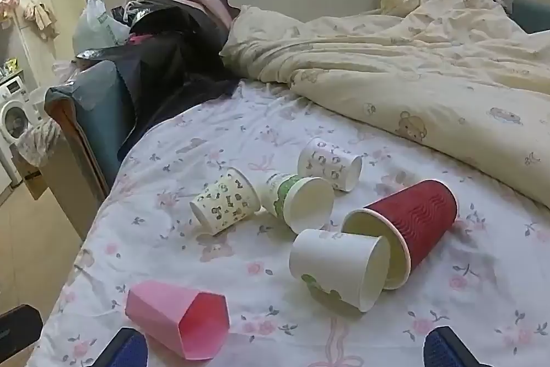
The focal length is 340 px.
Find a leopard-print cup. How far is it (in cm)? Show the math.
Pixel: (226, 208)
Opposite edges: (198, 220), (251, 184)
Apparent size = √((251 - 198)² + (220 - 184)²) = 64 px
Real size ≈ 8.0 cm
Depth = focal length × real size / apparent size = 340 × 8.0 / 64 = 42.5 cm
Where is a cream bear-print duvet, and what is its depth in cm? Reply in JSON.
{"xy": [519, 99], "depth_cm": 44.9}
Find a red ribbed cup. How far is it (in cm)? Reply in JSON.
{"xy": [406, 223], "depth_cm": 30.4}
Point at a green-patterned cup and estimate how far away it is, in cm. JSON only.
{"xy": [299, 198], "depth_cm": 38.5}
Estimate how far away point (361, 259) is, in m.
0.284
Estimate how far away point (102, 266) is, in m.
0.403
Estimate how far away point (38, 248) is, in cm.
135.3
